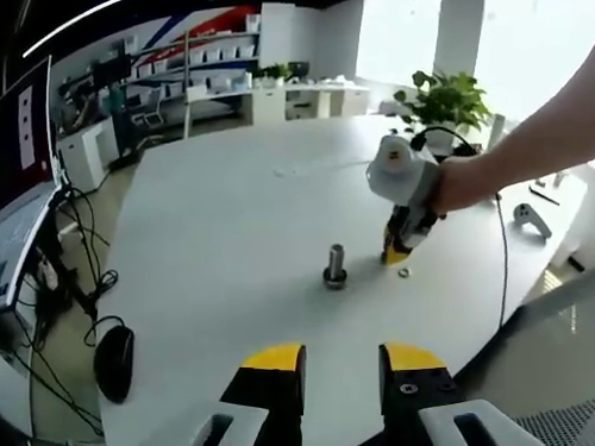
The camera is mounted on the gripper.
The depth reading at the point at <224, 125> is 4.22m.
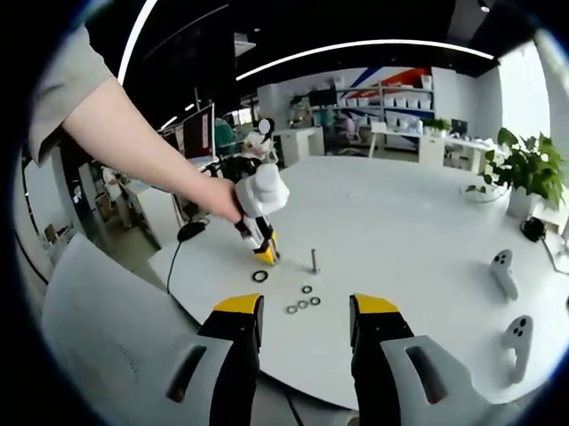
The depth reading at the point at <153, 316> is 0.24m.
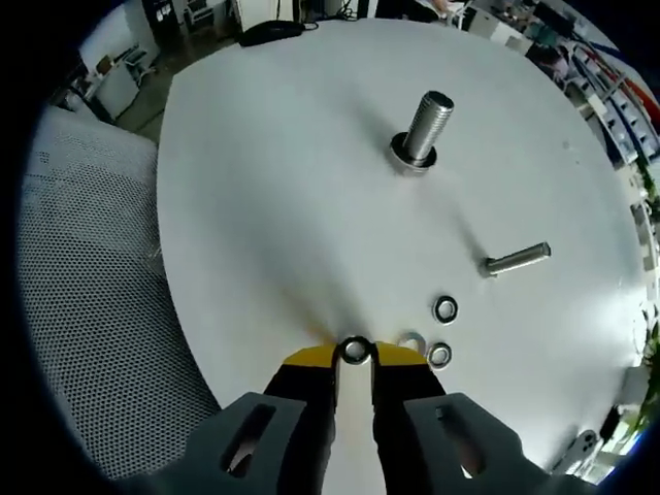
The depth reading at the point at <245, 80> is 0.18m.
